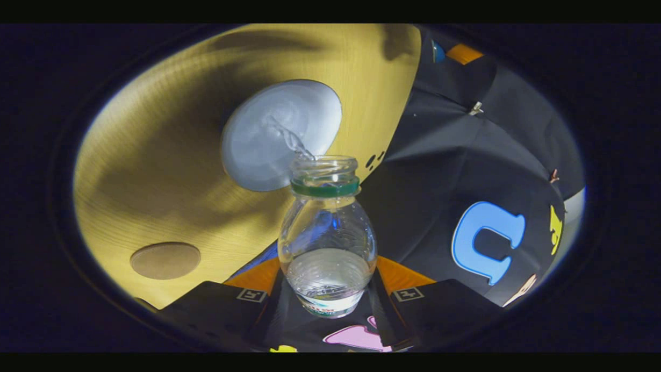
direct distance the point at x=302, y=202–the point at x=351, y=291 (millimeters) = 69
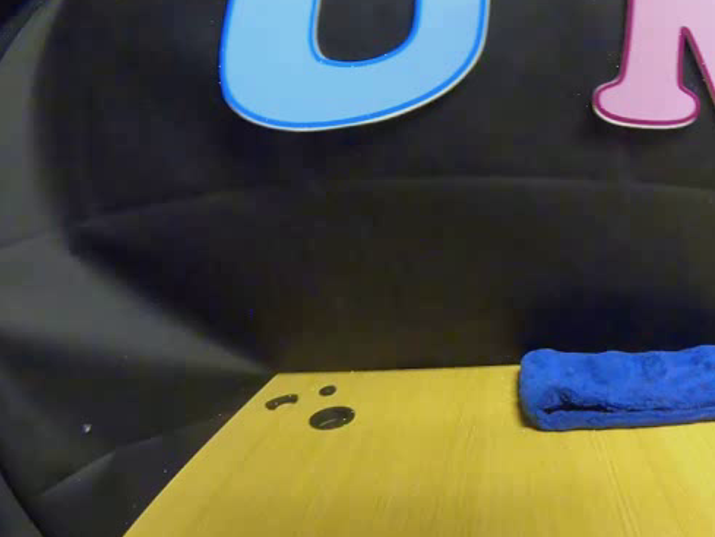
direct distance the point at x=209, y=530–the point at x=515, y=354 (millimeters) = 429
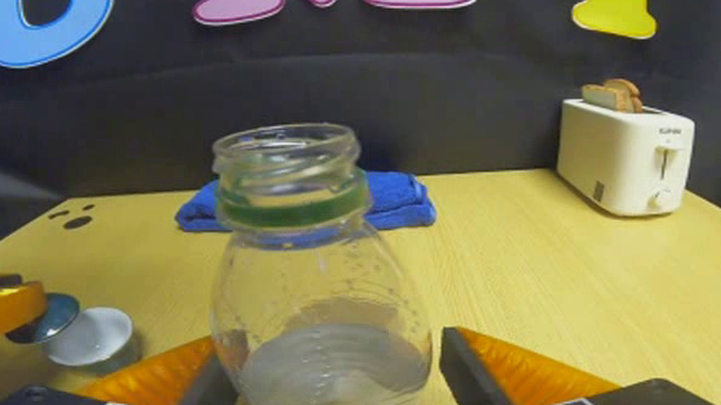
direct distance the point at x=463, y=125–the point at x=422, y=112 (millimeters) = 73
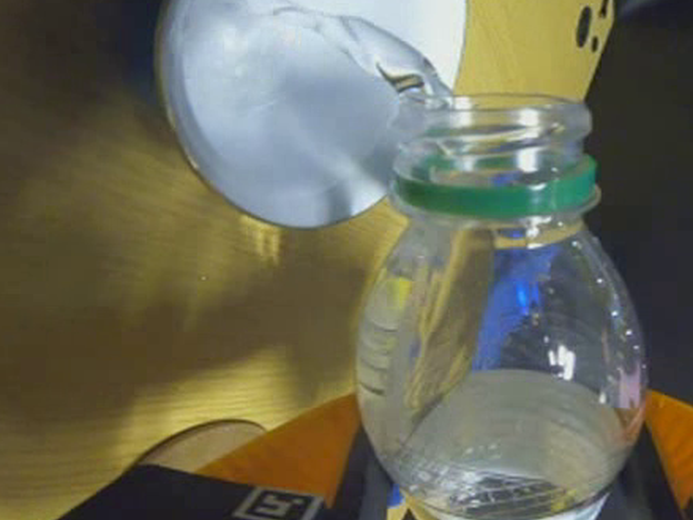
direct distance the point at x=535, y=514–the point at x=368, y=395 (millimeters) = 47
